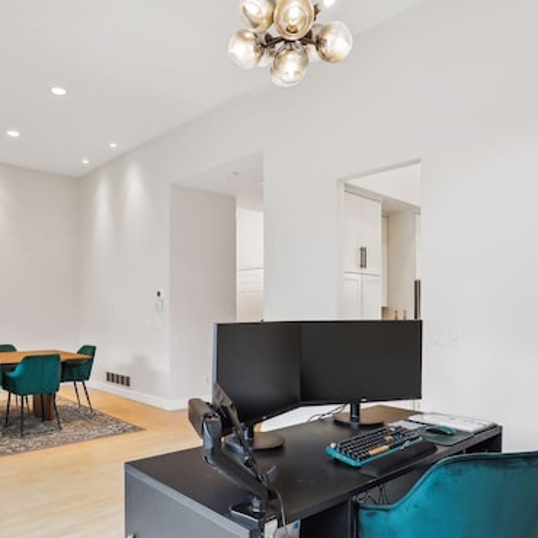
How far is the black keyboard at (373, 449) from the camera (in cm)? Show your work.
Endpoints: (333, 459), (417, 432)
Actual size: about 32.8 cm
Size in pixels = sqrt((417 - 333)^2 + (459 - 432)^2) = 88 px
Focal length: about 460 px
Depth = focal length * actual size / size in pixels = 460 * 32.8 / 88 = 171.5 cm
